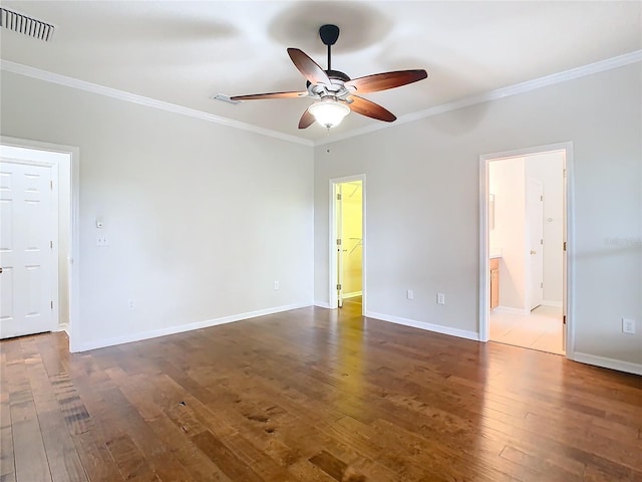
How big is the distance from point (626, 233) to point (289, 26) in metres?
3.33

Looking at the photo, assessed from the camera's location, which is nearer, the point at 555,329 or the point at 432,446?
the point at 432,446

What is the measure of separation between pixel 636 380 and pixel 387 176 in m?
3.30

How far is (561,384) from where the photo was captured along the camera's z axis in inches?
110

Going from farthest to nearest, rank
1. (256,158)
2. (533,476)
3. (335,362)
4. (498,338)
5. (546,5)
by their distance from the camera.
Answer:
(256,158) > (498,338) > (335,362) > (546,5) > (533,476)

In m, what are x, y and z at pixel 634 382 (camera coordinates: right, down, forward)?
(2.58, 1.16, 2.83)

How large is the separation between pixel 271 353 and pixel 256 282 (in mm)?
1707

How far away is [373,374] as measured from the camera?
3025 millimetres

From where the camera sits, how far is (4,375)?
3.04 meters

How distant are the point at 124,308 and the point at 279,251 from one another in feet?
7.40

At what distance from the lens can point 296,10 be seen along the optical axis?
2365 mm

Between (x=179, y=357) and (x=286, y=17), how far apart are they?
3.15m

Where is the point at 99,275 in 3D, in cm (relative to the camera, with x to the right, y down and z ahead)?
(-240, 37, 372)

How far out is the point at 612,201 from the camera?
10.1 feet

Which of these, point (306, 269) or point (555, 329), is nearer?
point (555, 329)

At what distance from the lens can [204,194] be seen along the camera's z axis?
4527 mm

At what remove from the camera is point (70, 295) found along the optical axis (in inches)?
140

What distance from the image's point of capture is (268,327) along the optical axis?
451 cm

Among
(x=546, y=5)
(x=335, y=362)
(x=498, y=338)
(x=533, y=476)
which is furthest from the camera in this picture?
(x=498, y=338)

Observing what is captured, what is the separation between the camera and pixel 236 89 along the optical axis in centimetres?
367

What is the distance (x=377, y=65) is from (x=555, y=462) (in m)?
3.16

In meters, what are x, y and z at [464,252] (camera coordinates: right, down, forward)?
(1.70, 0.14, 4.05)
